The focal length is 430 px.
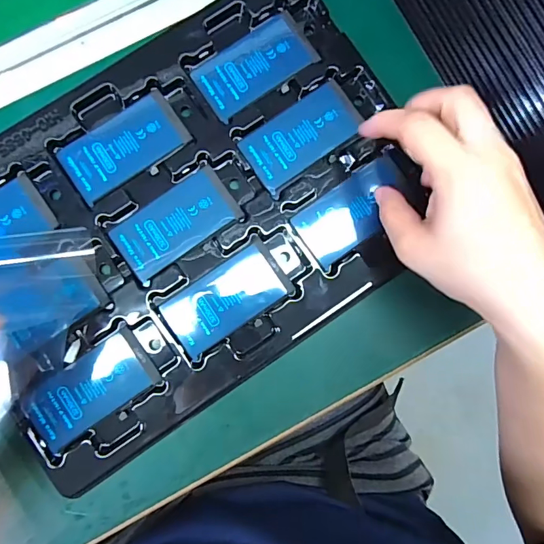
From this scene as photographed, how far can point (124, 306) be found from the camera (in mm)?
278

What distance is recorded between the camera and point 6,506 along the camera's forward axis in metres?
0.27

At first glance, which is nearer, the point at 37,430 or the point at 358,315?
the point at 37,430

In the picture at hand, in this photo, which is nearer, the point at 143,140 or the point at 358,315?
the point at 143,140

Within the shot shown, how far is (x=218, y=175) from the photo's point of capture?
0.989 feet

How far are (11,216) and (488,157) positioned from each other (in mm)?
291

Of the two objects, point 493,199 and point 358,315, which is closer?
point 493,199

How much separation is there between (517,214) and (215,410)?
218 millimetres

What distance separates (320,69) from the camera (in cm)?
31.3

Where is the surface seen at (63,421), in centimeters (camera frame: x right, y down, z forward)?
(-13.8, 9.8, 26.8)

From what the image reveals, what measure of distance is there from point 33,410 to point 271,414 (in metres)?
0.16

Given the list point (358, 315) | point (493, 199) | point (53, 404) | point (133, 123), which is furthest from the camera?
point (358, 315)

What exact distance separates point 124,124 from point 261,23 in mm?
124

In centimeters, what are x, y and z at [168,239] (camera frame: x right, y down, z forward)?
(-7.3, -2.2, 29.0)

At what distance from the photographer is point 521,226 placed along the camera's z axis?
24.1 cm

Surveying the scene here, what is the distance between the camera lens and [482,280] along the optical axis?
24.2cm

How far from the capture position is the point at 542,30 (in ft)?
0.96

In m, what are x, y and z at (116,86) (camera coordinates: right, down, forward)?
(-0.107, -0.126, 0.285)

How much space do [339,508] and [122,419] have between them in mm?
172

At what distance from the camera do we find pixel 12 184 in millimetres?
275

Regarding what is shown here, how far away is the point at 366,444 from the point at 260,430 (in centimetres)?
15.2

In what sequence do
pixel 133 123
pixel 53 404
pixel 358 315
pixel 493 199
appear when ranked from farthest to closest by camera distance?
pixel 358 315, pixel 133 123, pixel 53 404, pixel 493 199

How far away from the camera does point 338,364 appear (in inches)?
12.64
